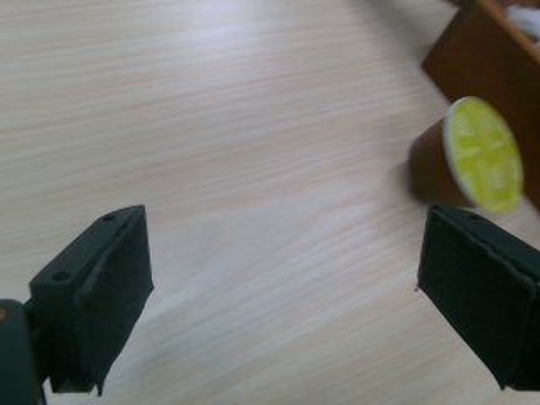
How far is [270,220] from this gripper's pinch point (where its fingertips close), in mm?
55

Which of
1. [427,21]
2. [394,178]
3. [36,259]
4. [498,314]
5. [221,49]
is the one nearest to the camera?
[498,314]

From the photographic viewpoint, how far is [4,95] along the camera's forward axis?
0.562 ft

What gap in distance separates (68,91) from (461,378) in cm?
22.3

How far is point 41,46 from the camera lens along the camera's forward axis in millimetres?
190

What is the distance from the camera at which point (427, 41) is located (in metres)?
0.258

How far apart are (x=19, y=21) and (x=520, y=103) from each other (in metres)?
0.272

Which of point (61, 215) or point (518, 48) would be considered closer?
point (61, 215)

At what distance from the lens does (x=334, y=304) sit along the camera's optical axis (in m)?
0.156

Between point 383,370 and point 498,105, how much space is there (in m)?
0.152

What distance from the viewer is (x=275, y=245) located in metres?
0.164

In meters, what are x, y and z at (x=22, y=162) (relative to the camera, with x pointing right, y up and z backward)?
(-0.111, 0.018, -0.157)

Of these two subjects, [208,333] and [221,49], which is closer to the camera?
[208,333]

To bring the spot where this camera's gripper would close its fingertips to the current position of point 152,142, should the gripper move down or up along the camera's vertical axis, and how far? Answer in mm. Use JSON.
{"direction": "up", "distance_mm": 37}

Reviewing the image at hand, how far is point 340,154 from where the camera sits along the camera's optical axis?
0.195 metres

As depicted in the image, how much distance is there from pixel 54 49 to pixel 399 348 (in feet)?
0.738

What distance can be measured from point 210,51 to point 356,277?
0.493 feet

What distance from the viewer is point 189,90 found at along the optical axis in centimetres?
19.6

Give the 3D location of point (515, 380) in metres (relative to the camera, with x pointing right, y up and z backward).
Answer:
(0.045, -0.032, -0.069)

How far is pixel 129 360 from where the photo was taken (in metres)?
0.131

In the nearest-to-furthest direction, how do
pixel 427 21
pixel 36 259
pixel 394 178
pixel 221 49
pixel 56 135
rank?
1. pixel 36 259
2. pixel 56 135
3. pixel 394 178
4. pixel 221 49
5. pixel 427 21

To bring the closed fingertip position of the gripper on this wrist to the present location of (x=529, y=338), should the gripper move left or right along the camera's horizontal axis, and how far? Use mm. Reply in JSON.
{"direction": "right", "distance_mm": 42}

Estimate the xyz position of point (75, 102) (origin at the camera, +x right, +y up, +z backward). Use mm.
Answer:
(-98, 50, -178)

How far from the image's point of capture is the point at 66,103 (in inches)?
6.94

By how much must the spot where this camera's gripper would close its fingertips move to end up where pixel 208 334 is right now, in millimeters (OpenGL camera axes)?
(-27, -44, -26)

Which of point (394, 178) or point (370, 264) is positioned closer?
point (370, 264)

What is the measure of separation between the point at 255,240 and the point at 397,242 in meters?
0.068
